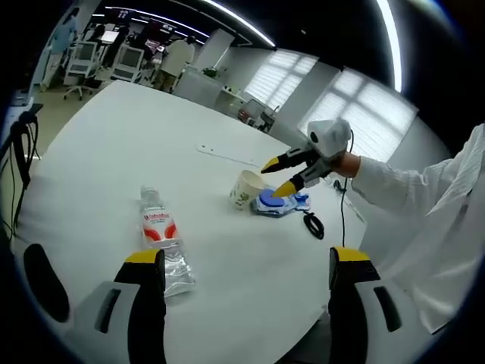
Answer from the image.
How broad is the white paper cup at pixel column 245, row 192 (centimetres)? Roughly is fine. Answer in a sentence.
The real-world width of the white paper cup at pixel column 245, row 192 is close to 5 centimetres.
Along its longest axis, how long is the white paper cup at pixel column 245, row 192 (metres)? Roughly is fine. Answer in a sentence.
At its longest, the white paper cup at pixel column 245, row 192 measures roughly 0.09 metres.
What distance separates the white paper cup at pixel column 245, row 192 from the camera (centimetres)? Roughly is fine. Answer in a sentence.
The range from the camera to the white paper cup at pixel column 245, row 192 is 36 centimetres.
